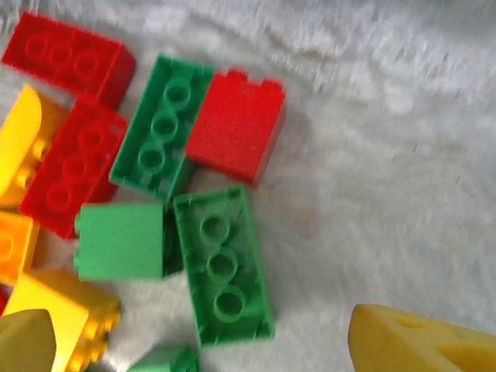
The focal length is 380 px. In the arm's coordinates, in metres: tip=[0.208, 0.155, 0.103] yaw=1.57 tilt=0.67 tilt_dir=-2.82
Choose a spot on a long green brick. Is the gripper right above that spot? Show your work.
Long green brick: pixel (224, 265)
Spot straight below the gripper: (242, 296)
Offset right in the image ≈ -0.007 m
Offset up in the image ≈ 0.013 m
Image right, in the arm's axes = (cos(yaw), sin(yaw)) = (cos(1.57), sin(1.57)) = (0.001, 1.000)
Image up, in the arm's axes = (-sin(yaw), cos(yaw)) = (-1.000, 0.001)
Move = offset right · image right + offset up · image up = -0.007 · (0.001, 1.000) + 0.013 · (-1.000, 0.001) = (-0.013, -0.007) m
New position = tip + move = (0.208, 0.155) + (-0.013, -0.007) = (0.195, 0.148) m
Length of the move = √((-0.013)² + (-0.007)²) = 0.015 m
Lined up (within 0.02 m)? 0.015 < 0.02, so yes
